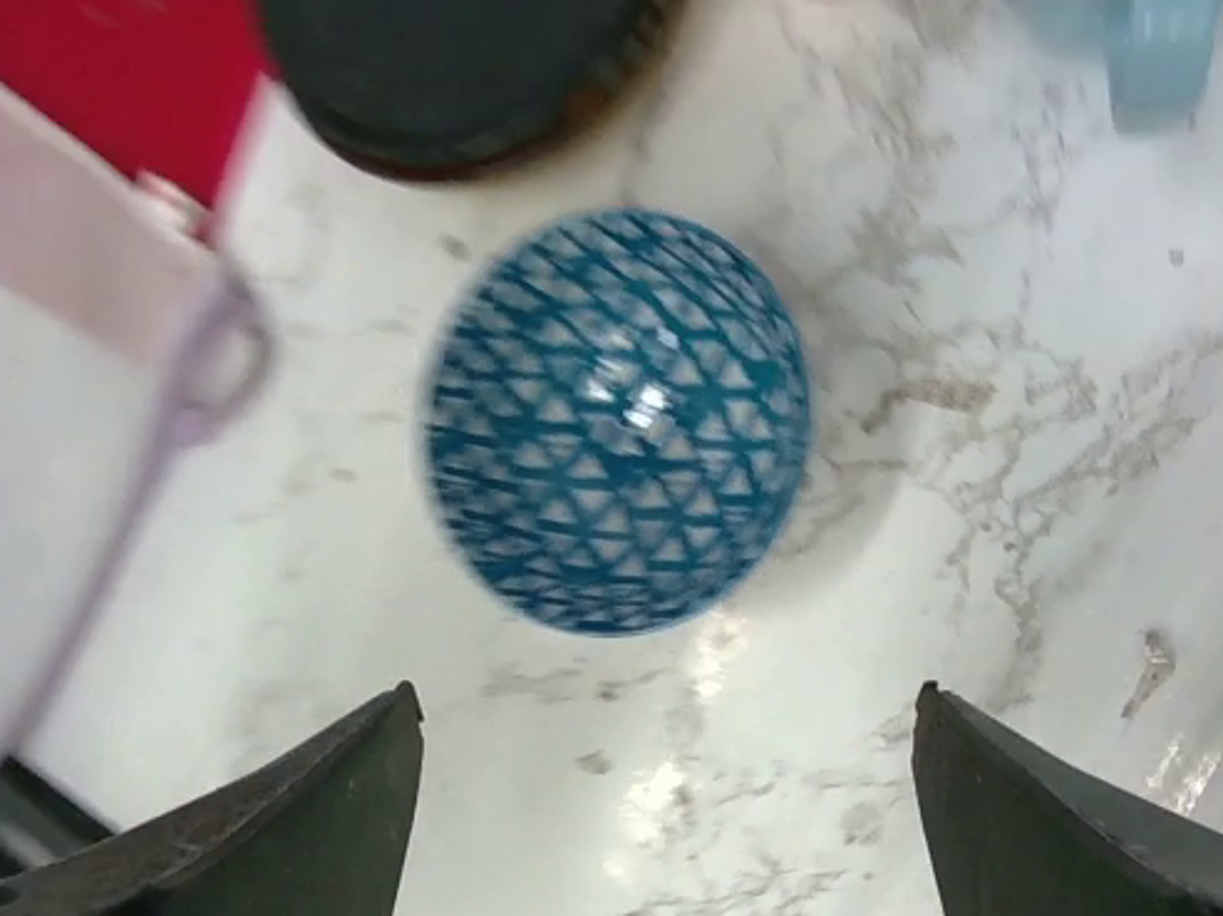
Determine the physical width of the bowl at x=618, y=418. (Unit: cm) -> Approximately 11.4 cm.
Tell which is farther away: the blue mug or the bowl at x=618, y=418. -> The bowl.
